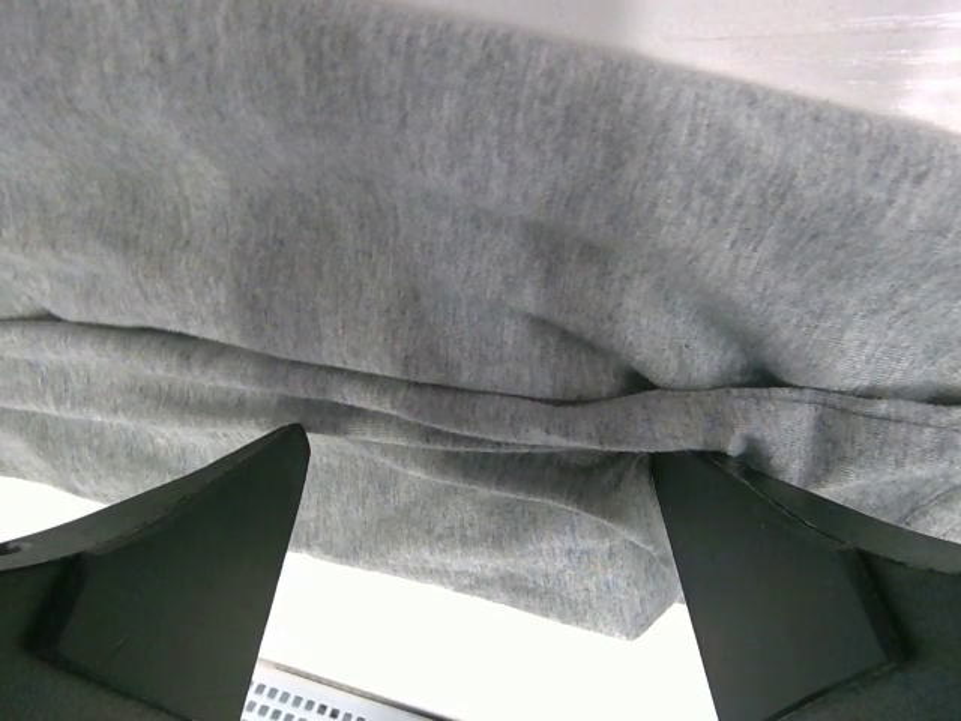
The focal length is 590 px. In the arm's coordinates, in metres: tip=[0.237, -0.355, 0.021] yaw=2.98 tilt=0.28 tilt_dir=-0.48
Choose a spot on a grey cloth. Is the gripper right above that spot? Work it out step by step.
Grey cloth: pixel (518, 263)
Where the gripper would land: (472, 442)
Offset right in the picture ≈ 0.008 m
Offset up in the picture ≈ 0.049 m
Picture right, in the arm's axes = (cos(yaw), sin(yaw)) = (cos(2.98), sin(2.98)) = (-0.987, 0.161)
Picture up, in the arm's axes = (-sin(yaw), cos(yaw)) = (-0.161, -0.987)
Move = offset right × picture right + offset up × picture up = 0.008 × (-0.987, 0.161) + 0.049 × (-0.161, -0.987) = (-0.016, -0.047) m
New position = tip + move = (0.237, -0.355) + (-0.016, -0.047) = (0.221, -0.402) m
Distance to move = √((-0.016)² + (-0.047)²) = 0.050 m
Lined up (within 0.02 m)? 0.050 ≥ 0.02, so no
